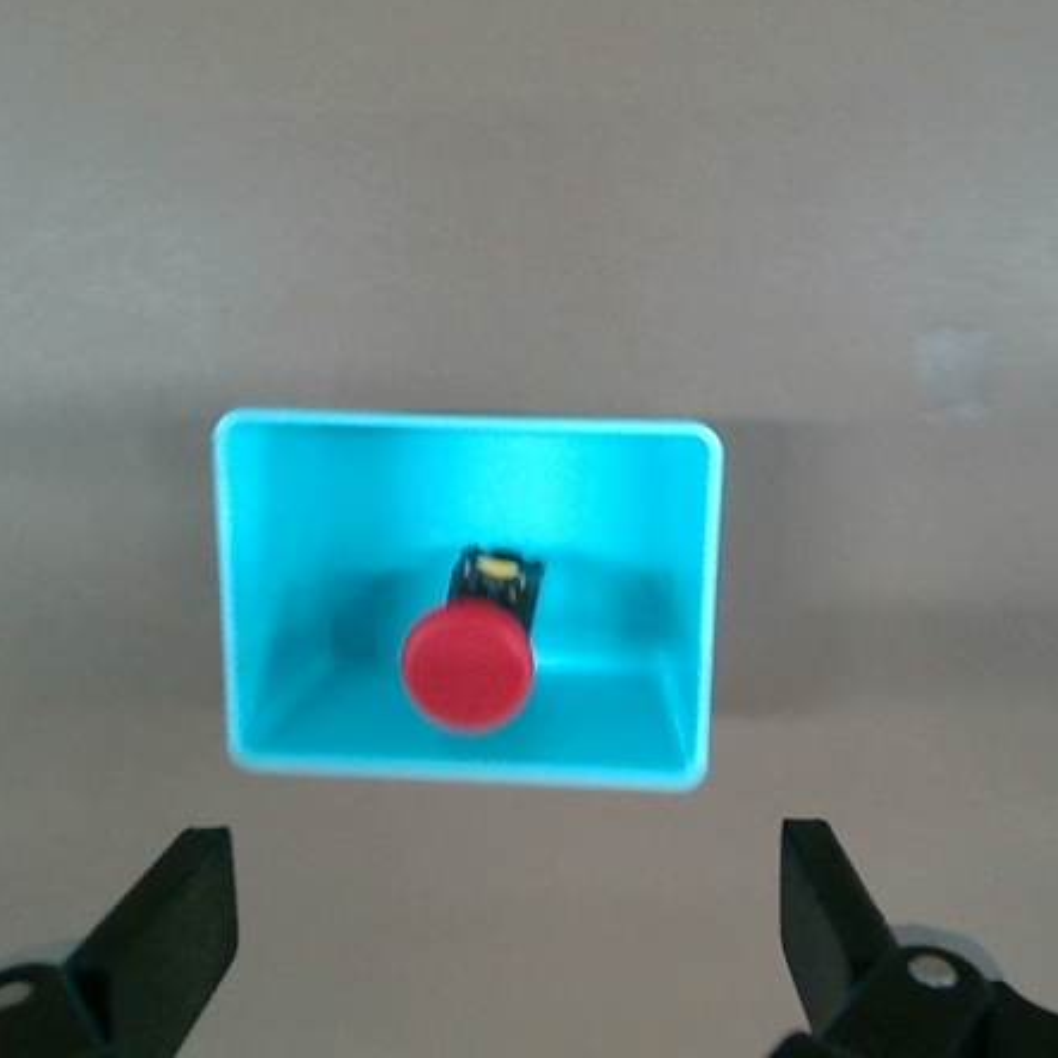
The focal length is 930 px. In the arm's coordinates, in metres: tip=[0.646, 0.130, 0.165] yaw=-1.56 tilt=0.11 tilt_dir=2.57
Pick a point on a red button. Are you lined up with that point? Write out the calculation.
Red button: pixel (464, 665)
Spot straight below the gripper: (572, 581)
Gap right in the image ~ -0.025 m
Gap up in the image ~ -0.002 m
Image right, in the arm's axes = (cos(yaw), sin(yaw)) = (cos(-1.56), sin(-1.56)) = (0.011, -1.000)
Image up, in the arm's axes = (-sin(yaw), cos(yaw)) = (1.000, 0.011)
Move = gap right * image right + gap up * image up = -0.025 * (0.011, -1.000) + (-0.002) * (1.000, 0.011) = (-0.002, 0.025) m
New position = tip + move = (0.646, 0.130) + (-0.002, 0.025) = (0.644, 0.155) m
Length of the move = sqrt((-0.002)**2 + 0.025**2) = 0.025 m
Lined up (within 0.02 m)? 0.025 >= 0.02, so no
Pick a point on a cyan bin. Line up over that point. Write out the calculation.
Cyan bin: pixel (280, 631)
Spot straight below the gripper: (572, 581)
Gap right in the image ~ -0.092 m
Gap up in the image ~ -0.005 m
Image right, in the arm's axes = (cos(yaw), sin(yaw)) = (cos(-1.56), sin(-1.56)) = (0.011, -1.000)
Image up, in the arm's axes = (-sin(yaw), cos(yaw)) = (1.000, 0.011)
Move = gap right * image right + gap up * image up = -0.092 * (0.011, -1.000) + (-0.005) * (1.000, 0.011) = (-0.006, 0.092) m
New position = tip + move = (0.646, 0.130) + (-0.006, 0.092) = (0.640, 0.222) m
Length of the move = sqrt((-0.006)**2 + 0.092**2) = 0.092 m
Already lined up (within 0.02 m)? 0.092 >= 0.02, so no
